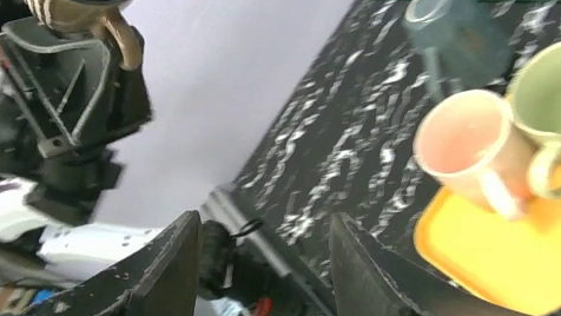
Taking the handle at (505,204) as zero, is the gripper's sideways error toward the camera's right or left? left
For 'the gripper does not have the handle on its ___ side' to be accurate in the camera view, which word goes in the blank, left or right? left
Starting a slow downward pan at the top of the picture, which would a viewer see before the other: the pink mug or the handle? the pink mug
